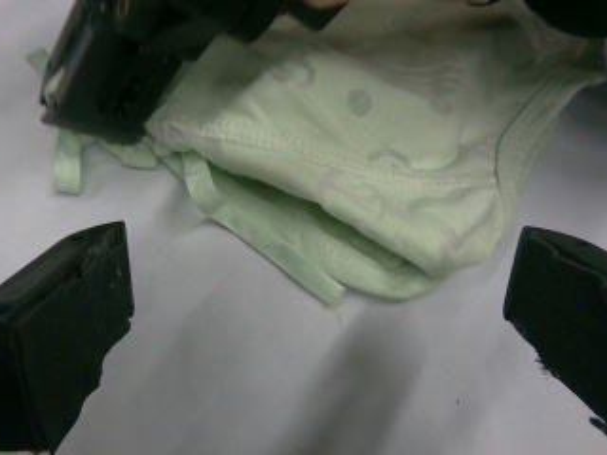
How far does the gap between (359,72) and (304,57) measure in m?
0.020

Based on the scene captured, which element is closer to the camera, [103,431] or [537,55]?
[103,431]

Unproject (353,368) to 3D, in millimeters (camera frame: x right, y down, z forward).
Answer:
(14, 40, 118)

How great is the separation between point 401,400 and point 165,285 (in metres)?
0.075

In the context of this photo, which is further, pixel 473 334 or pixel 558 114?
pixel 558 114

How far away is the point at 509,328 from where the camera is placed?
13.3 cm

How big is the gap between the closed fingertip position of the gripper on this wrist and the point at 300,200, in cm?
2.8

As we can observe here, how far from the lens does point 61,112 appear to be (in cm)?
11.0

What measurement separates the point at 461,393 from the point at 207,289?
8.0 cm

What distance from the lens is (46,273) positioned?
6.4cm

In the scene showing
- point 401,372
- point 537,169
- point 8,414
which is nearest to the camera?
point 8,414

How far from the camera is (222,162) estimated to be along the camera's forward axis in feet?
0.402

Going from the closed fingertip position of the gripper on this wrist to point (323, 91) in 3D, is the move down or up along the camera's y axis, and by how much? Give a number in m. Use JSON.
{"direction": "up", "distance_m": 0.051}

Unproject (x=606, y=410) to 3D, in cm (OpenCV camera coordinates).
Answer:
(4.9, 3.0, 6.9)

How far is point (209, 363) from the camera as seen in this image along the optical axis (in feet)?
0.366

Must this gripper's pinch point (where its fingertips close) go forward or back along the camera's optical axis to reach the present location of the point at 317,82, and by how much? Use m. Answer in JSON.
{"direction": "forward", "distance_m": 0.019}

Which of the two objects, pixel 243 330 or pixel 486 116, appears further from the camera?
pixel 486 116

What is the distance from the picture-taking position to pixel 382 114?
14.1 centimetres

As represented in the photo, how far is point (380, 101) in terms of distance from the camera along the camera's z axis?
14.2 cm

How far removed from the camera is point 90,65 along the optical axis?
104 millimetres

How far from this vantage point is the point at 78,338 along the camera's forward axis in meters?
0.067

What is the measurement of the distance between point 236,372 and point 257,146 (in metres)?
0.064

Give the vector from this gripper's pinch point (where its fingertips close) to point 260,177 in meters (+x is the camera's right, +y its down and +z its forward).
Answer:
(-0.016, -0.023, 0.009)

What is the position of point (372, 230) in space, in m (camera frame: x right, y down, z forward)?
(0.020, 0.001, 0.121)

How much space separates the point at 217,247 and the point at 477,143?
10.1 cm

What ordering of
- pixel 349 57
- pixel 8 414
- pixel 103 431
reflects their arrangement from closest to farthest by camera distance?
pixel 8 414, pixel 103 431, pixel 349 57
